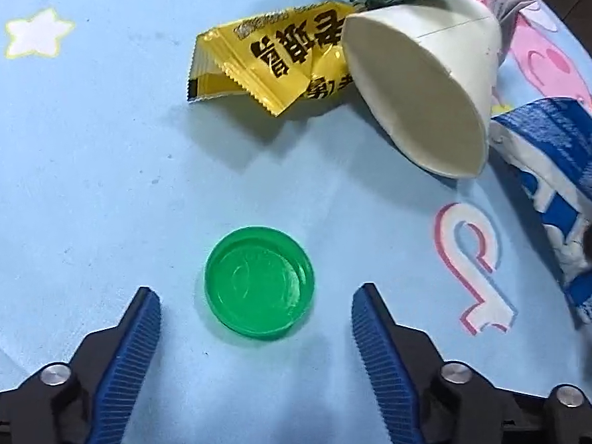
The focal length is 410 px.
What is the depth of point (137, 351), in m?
0.098
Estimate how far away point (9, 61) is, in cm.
15.9
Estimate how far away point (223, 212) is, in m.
0.151
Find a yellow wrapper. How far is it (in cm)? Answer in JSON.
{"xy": [271, 57], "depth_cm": 15.4}
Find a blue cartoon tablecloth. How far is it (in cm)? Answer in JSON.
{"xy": [38, 163], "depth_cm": 14.2}
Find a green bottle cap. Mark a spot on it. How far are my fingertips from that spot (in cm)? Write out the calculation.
Where the fingertips would meet: pixel (259, 304), depth ≈ 13.1 cm
Green bottle cap: pixel (259, 293), depth ≈ 13.3 cm
Forward = object depth − fingertip depth = 13.3 − 13.1 = 0.2 cm
Right of the fingertips ≈ 0.0 cm
Down from the fingertips ≈ -0.3 cm
Straight-line distance = √(forward² + right² + down²) = √(0.2² + 0.0² + (-0.3)²) = 0.4 cm
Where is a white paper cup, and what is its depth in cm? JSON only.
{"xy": [423, 83], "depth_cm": 15.0}
